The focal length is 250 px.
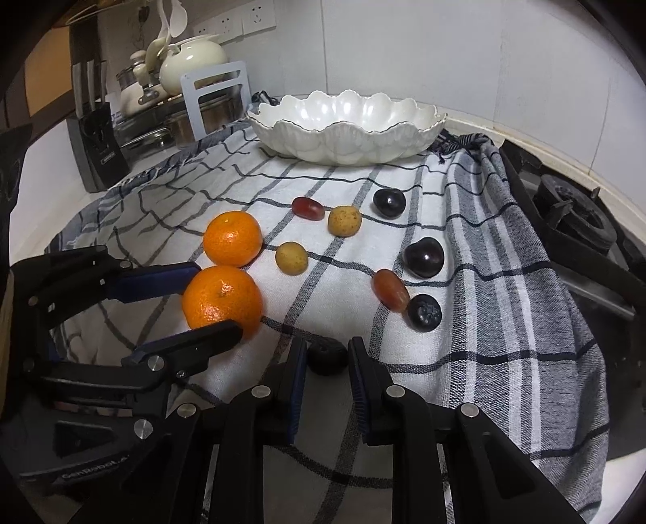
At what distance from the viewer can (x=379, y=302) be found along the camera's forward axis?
15.2 cm

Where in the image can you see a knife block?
(97, 133)

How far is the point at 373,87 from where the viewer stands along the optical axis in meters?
0.372

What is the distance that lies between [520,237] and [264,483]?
223 mm

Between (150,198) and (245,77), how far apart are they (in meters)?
0.359

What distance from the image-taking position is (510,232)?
0.496 ft

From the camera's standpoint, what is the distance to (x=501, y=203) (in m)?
0.169

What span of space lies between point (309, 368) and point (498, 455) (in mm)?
100

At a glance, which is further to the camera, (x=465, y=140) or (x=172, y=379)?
(x=465, y=140)

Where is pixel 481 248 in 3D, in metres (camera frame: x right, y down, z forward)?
(0.122, -0.023, 0.169)

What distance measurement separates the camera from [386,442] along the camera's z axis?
0.065m

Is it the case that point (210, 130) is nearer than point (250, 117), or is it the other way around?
point (250, 117)

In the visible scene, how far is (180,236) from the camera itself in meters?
0.212

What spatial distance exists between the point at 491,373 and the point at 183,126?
602 millimetres

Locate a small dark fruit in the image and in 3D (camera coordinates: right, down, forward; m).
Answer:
[326,356], at (0.000, 0.039, 0.120)

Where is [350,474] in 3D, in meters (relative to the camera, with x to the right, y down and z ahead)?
(0.011, 0.092, 0.089)

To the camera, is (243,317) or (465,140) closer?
(243,317)

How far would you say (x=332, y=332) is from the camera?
140 mm

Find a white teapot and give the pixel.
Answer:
[194, 61]

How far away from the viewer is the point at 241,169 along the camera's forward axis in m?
0.298
